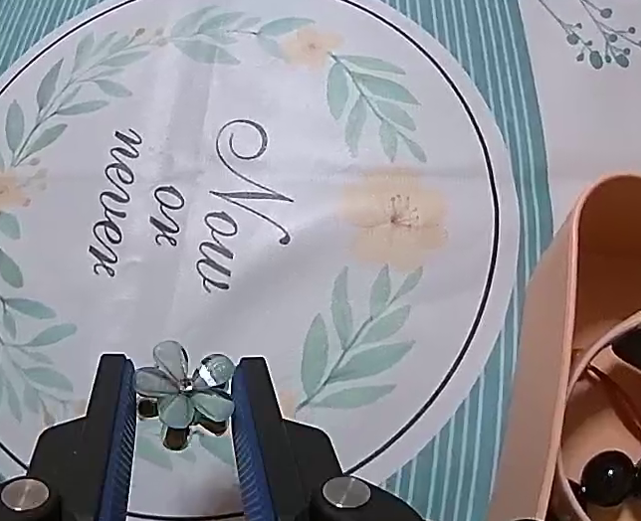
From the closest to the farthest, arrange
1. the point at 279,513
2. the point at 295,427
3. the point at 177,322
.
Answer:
the point at 279,513
the point at 295,427
the point at 177,322

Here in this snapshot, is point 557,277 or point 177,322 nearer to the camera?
point 557,277

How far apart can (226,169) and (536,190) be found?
0.324 ft

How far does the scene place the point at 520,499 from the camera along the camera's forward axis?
124 mm

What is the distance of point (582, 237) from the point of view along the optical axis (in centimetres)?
15.3

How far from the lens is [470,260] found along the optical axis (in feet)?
0.577

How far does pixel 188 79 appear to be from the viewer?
20.6cm

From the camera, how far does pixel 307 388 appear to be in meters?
0.167

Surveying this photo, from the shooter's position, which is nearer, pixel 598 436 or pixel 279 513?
pixel 279 513

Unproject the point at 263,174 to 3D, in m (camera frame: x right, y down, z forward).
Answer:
(-0.018, -0.027, 0.190)

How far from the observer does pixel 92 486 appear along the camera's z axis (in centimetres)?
7.9

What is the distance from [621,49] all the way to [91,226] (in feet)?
0.654

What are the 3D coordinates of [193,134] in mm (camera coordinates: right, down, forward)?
(-42, -42, 198)

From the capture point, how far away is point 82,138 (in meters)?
0.201

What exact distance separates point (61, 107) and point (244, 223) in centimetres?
8.8

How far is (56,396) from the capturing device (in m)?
0.170

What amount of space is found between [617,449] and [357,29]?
161mm

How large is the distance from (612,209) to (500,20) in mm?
98

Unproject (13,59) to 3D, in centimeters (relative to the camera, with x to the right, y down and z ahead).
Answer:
(-12.4, -8.4, 21.9)

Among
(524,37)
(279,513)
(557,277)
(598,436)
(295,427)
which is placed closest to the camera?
(279,513)

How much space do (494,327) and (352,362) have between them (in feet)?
0.136

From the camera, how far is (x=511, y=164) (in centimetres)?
18.5

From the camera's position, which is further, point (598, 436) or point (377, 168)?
point (377, 168)
